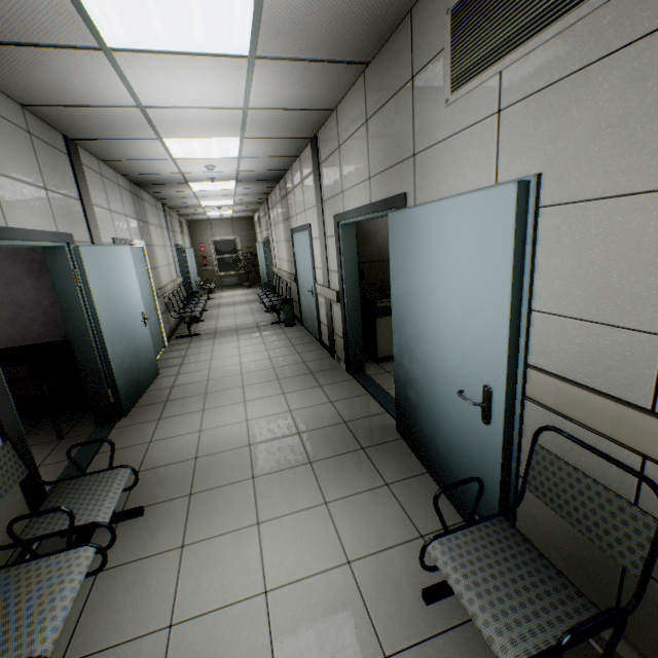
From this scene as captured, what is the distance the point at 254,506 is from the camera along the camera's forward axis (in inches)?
97.8

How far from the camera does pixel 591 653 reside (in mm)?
1477

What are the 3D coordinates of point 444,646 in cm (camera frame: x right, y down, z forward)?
(54, 149, 155)

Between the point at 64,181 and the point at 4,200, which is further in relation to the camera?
the point at 64,181

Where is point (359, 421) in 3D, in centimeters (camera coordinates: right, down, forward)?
(32, 98, 351)

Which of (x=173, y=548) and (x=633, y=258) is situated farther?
(x=173, y=548)

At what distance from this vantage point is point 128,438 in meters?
3.58

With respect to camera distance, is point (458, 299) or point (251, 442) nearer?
point (458, 299)

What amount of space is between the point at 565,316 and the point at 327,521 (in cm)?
194

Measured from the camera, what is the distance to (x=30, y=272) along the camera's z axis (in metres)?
3.99

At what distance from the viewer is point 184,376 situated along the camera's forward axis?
17.1ft

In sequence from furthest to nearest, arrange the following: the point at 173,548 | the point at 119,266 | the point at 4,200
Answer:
the point at 119,266, the point at 4,200, the point at 173,548

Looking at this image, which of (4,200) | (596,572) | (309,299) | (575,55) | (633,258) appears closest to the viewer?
(633,258)

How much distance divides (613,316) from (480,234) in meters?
0.64

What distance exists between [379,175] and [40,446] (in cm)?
451

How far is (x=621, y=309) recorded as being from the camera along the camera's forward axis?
49.8 inches

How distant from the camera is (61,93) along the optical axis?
9.21 feet

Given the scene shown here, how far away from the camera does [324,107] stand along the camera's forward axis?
3.62m

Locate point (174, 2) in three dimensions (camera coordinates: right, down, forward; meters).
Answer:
(-0.90, -1.90, 1.91)

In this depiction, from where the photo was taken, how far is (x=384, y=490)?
8.27ft

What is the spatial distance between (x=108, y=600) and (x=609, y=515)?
2584mm

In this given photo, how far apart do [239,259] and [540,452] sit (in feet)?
50.5

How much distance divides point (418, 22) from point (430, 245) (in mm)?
1450
